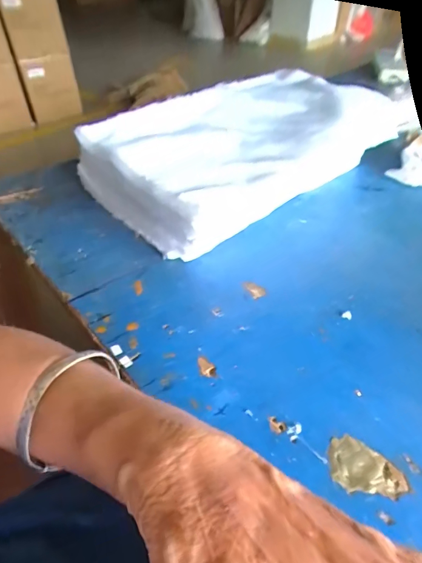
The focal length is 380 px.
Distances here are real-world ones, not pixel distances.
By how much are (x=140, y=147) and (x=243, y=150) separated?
5.51 inches

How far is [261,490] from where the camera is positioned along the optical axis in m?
0.123

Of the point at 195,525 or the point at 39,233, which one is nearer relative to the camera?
the point at 195,525

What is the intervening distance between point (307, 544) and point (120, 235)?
0.463 meters

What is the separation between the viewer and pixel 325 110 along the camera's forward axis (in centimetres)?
52.6

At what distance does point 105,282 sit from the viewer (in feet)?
1.483

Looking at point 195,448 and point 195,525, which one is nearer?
point 195,525

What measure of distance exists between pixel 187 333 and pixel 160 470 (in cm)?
27.4

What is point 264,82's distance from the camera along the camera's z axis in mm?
620

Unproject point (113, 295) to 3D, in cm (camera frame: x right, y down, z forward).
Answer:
(-11.3, 1.6, 44.0)

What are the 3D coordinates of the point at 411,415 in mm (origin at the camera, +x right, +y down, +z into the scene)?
(176, 117, 335)

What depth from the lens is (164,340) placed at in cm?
39.2

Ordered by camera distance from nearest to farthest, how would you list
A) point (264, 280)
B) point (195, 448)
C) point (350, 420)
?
1. point (195, 448)
2. point (350, 420)
3. point (264, 280)

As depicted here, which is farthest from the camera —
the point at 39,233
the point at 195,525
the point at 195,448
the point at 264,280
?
the point at 39,233

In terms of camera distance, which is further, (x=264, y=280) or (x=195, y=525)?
(x=264, y=280)

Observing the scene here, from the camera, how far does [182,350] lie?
0.384m

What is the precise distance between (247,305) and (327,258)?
13.0 centimetres

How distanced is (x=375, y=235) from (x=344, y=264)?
0.085 m

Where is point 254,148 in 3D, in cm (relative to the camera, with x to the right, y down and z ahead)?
(5.5, -16.7, 47.9)

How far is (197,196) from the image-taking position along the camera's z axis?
40.1cm

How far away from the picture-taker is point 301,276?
1.505 ft

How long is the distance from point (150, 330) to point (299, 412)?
0.170 metres

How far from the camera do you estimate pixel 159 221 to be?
46.1 centimetres
